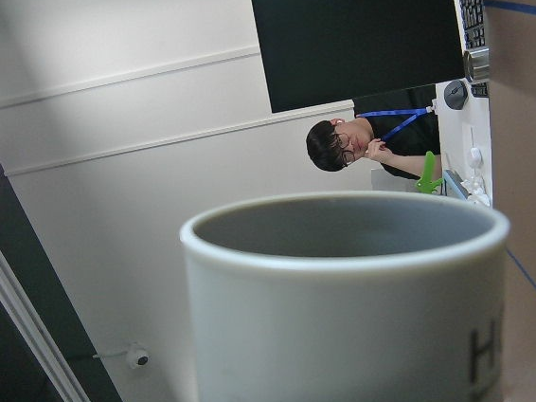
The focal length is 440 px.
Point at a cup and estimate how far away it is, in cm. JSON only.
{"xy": [333, 298], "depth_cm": 8.5}
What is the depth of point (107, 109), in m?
2.63
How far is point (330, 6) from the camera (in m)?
0.70
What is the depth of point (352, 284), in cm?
8.5
